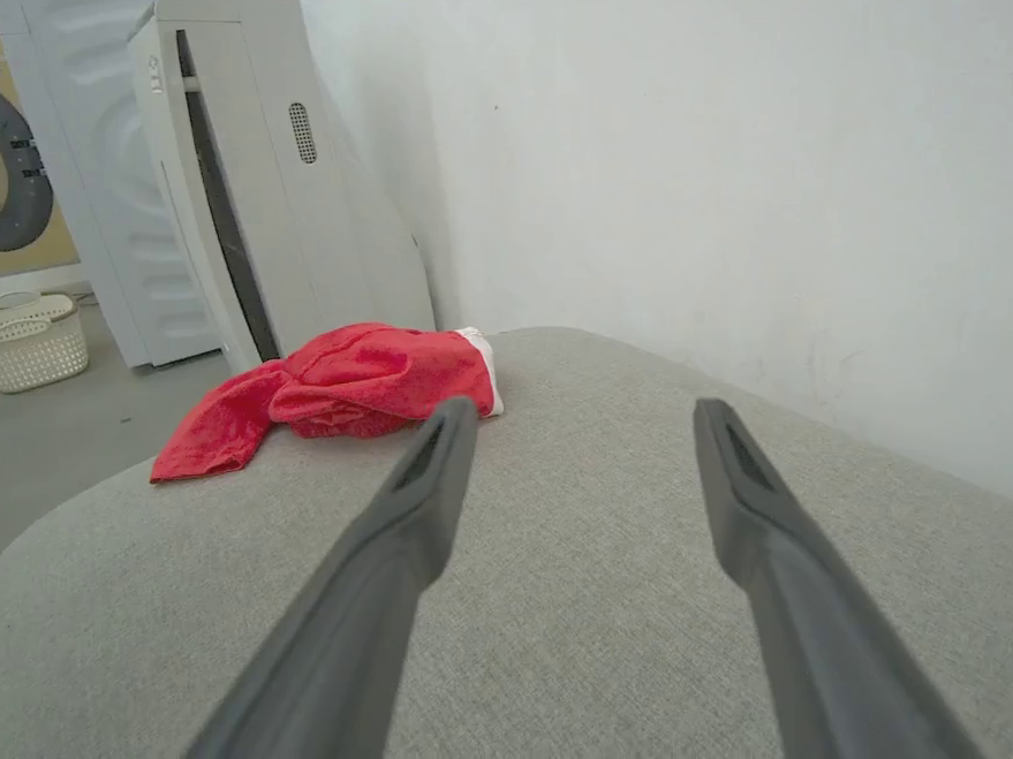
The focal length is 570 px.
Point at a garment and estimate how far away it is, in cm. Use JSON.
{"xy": [339, 389], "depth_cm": 37.1}
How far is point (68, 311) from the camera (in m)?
1.337
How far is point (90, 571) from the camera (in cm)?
31.5
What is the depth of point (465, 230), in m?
1.003
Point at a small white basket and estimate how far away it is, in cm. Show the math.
Location: (22, 339)
Edges: (8, 294), (35, 388)
Apparent span = √((35 - 8)² + (388 - 294)²) = 98 px
Real span ≈ 22.6 cm
Distance = focal length · real span / apparent span = 570 · 22.6 / 98 = 131.4 cm
